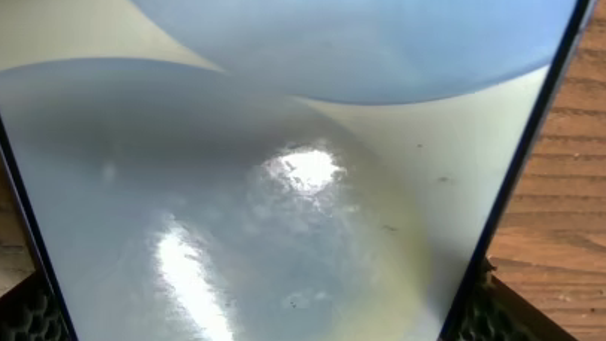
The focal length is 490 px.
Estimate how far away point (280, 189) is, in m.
0.070
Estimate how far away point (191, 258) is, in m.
0.077
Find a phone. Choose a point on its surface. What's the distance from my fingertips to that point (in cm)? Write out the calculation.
Where the fingertips would meet: at (232, 295), depth ≈ 9.5 cm
Phone: at (268, 76), depth ≈ 5.9 cm
Ahead = object depth − fingertip depth = 5.9 − 9.5 = -3.6 cm
Right of the fingertips ≈ 0.5 cm
Down from the fingertips ≈ -4.0 cm
Total distance = √(ahead² + right² + down²) = √((-3.6)² + 0.5² + (-4.0)²) = 5.4 cm
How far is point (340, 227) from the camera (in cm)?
7.4
